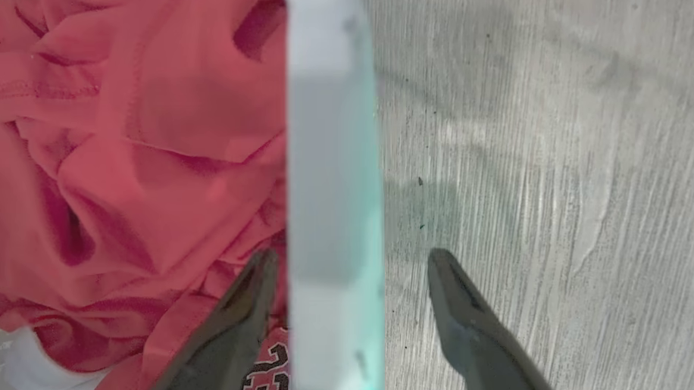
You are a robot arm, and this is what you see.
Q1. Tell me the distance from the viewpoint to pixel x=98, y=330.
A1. From the viewpoint of this photo, pixel x=98, y=330 is 18.4 cm away.

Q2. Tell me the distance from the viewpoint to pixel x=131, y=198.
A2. From the viewpoint of this photo, pixel x=131, y=198 is 14.8 cm away.

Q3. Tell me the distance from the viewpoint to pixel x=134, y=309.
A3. From the viewpoint of this photo, pixel x=134, y=309 is 17.9 cm away.

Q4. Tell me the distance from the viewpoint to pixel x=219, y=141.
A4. From the viewpoint of this photo, pixel x=219, y=141 is 13.5 cm away.

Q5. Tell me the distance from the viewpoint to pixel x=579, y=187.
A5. From the viewpoint of this photo, pixel x=579, y=187 is 18.5 cm away.

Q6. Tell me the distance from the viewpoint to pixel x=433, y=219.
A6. From the viewpoint of this photo, pixel x=433, y=219 is 20.1 cm away.

